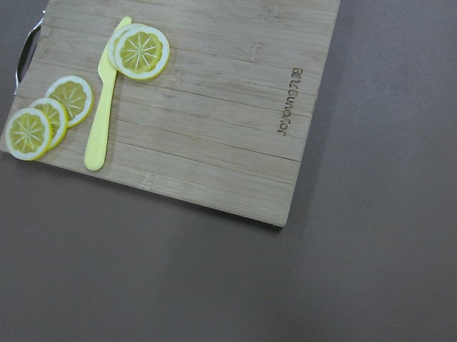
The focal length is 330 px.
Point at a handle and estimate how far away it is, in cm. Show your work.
Location: (96, 149)
Edges: (92, 170), (107, 81)
Size in the image = sqrt((107 - 92)^2 + (170 - 81)^2) = 90 px
Physical size ≈ 9.7 cm
Distance = focal length * physical size / size in the image = 330 * 9.7 / 90 = 35.6 cm
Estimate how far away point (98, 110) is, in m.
0.35
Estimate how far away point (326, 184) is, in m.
0.32
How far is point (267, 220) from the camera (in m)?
0.31
